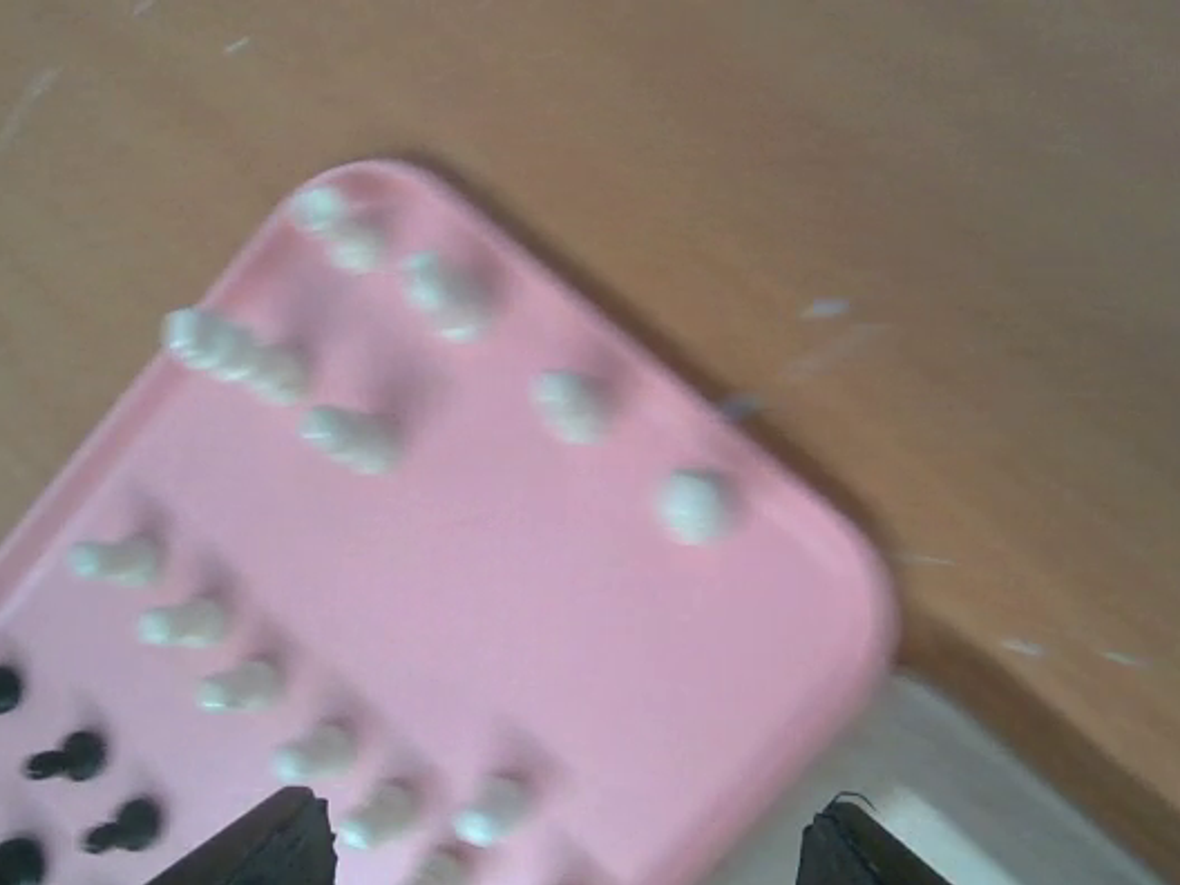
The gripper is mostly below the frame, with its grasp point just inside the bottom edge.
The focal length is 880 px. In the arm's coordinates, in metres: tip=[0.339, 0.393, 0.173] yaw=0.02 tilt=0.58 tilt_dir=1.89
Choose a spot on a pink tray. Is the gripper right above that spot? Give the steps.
Pink tray: pixel (497, 602)
Spot straight below the gripper: (679, 711)
Error right in the image: about -0.052 m
Error up in the image: about 0.029 m
Image right, in the arm's axes = (cos(yaw), sin(yaw)) = (cos(0.02), sin(0.02)) = (1.000, 0.020)
Image up, in the arm's axes = (-sin(yaw), cos(yaw)) = (-0.020, 1.000)
Move = error right * image right + error up * image up = -0.052 * (1.000, 0.020) + 0.029 * (-0.020, 1.000) = (-0.053, 0.028) m
New position = tip + move = (0.339, 0.393) + (-0.053, 0.028) = (0.286, 0.421) m
Length of the move = sqrt((-0.053)^2 + 0.028^2) = 0.060 m
Lined up (within 0.02 m)? 0.060 >= 0.02, so no
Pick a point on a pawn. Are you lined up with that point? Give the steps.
Pawn: pixel (14, 870)
Spot straight below the gripper: (679, 711)
Error right in the image: about -0.207 m
Error up in the image: about -0.056 m
Image right, in the arm's axes = (cos(yaw), sin(yaw)) = (cos(0.02), sin(0.02)) = (1.000, 0.020)
Image up, in the arm's axes = (-sin(yaw), cos(yaw)) = (-0.020, 1.000)
Move = error right * image right + error up * image up = -0.207 * (1.000, 0.020) + (-0.056) * (-0.020, 1.000) = (-0.206, -0.060) m
New position = tip + move = (0.339, 0.393) + (-0.206, -0.060) = (0.133, 0.333) m
Length of the move = sqrt((-0.206)^2 + (-0.060)^2) = 0.215 m
Lined up (within 0.02 m)? 0.215 >= 0.02, so no
